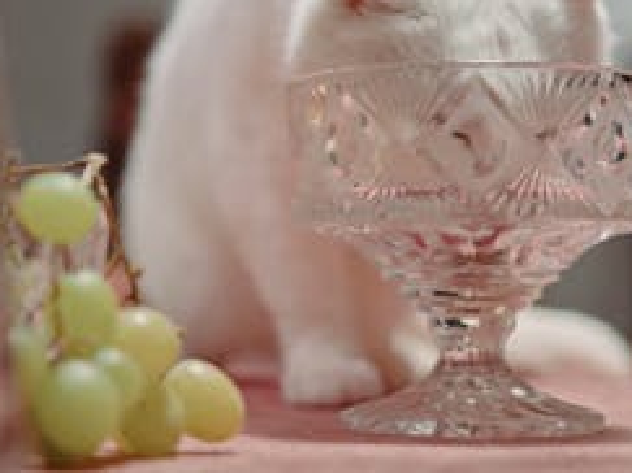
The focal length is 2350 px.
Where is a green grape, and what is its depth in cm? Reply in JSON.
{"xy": [76, 409], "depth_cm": 56.7}
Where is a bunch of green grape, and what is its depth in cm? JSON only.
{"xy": [107, 354], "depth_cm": 58.3}
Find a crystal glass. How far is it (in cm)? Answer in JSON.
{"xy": [474, 211], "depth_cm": 65.9}
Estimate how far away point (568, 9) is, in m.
0.785
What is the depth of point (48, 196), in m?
0.602
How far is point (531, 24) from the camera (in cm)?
76.4
